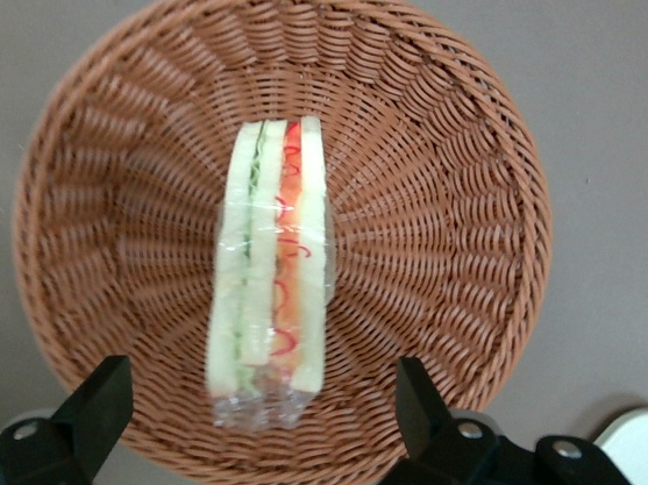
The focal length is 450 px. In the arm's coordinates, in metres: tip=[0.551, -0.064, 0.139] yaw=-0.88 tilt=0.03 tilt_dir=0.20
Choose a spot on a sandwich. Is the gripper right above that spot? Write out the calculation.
Sandwich: pixel (272, 272)
Spot straight below the gripper: (270, 343)
Offset right in the picture ≈ 0.001 m
Offset up in the picture ≈ 0.024 m
Picture right, in the arm's axes = (cos(yaw), sin(yaw)) = (cos(-0.88), sin(-0.88)) = (0.637, -0.771)
Picture up, in the arm's axes = (-sin(yaw), cos(yaw)) = (0.771, 0.637)
Move = offset right × picture right + offset up × picture up = 0.001 × (0.637, -0.771) + 0.024 × (0.771, 0.637) = (0.019, 0.015) m
Goal = tip + move = (0.551, -0.064) + (0.019, 0.015) = (0.570, -0.049) m
Distance to move = √(0.019² + 0.015²) = 0.024 m
Lined up (within 0.02 m)? 0.024 ≥ 0.02, so no
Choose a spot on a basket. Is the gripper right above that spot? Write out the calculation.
Basket: pixel (100, 202)
Spot straight below the gripper: (270, 343)
Offset right in the picture ≈ -0.108 m
Offset up in the picture ≈ 0.048 m
Picture right, in the arm's axes = (cos(yaw), sin(yaw)) = (cos(-0.88), sin(-0.88)) = (0.637, -0.771)
Picture up, in the arm's axes = (-sin(yaw), cos(yaw)) = (0.771, 0.637)
Move = offset right × picture right + offset up × picture up = -0.108 × (0.637, -0.771) + 0.048 × (0.771, 0.637) = (-0.032, 0.114) m
Goal = tip + move = (0.551, -0.064) + (-0.032, 0.114) = (0.519, 0.050) m
Distance to move = √((-0.032)² + 0.114²) = 0.118 m
Lined up (within 0.02 m)? 0.118 ≥ 0.02, so no
